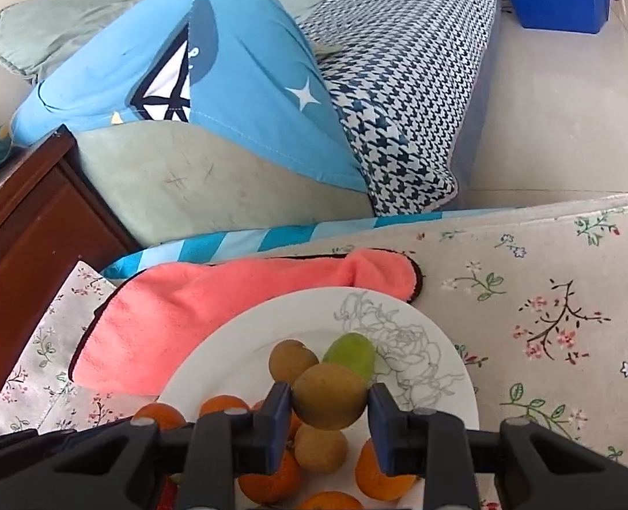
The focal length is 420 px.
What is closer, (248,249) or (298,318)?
(298,318)

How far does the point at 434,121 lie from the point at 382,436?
56.1 centimetres

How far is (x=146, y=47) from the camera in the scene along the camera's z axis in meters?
0.305

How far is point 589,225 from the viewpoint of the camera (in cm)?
24.6

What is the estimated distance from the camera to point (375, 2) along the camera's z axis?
31.34 inches

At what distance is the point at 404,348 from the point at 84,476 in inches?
7.57

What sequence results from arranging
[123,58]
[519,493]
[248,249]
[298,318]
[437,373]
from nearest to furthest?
1. [519,493]
2. [437,373]
3. [298,318]
4. [123,58]
5. [248,249]

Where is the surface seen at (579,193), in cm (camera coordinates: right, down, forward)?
(50.4, -12.7, 70.1)

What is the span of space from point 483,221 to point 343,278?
110 mm

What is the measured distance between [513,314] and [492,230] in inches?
2.94

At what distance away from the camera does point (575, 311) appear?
21.0 cm

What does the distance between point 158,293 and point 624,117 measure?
1052mm

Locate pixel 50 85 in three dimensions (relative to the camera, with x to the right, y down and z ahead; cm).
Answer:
(-29.8, -19.9, 39.4)

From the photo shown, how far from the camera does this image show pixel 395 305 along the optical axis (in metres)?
0.248

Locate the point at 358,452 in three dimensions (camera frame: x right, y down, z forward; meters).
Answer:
(0.022, 0.099, 0.200)

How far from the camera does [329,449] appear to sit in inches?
7.48

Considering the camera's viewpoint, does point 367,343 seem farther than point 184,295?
No

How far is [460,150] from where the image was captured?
69.3 centimetres

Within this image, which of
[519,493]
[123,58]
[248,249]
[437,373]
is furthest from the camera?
[248,249]

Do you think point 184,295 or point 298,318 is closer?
point 298,318

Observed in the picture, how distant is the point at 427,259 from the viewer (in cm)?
28.8

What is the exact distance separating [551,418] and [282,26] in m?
0.312

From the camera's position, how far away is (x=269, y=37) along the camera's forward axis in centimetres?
28.9
